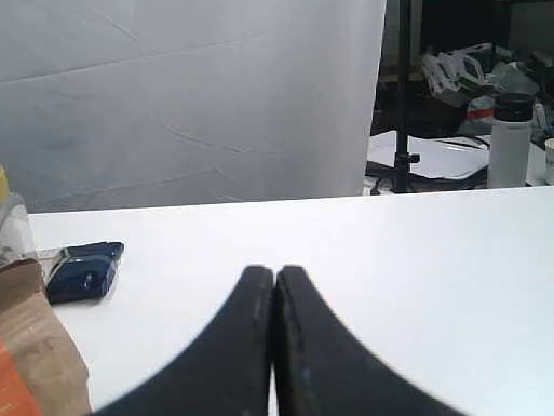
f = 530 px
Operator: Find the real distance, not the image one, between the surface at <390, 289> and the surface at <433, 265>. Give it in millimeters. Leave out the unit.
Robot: 67
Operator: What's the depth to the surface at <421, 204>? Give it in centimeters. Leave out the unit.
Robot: 69.9
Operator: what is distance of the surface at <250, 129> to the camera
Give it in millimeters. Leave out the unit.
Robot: 1088
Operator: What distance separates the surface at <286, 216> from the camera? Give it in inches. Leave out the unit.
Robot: 26.9
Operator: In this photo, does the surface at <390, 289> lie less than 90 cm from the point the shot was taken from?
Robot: Yes.
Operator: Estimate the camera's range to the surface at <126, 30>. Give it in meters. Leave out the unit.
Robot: 0.973
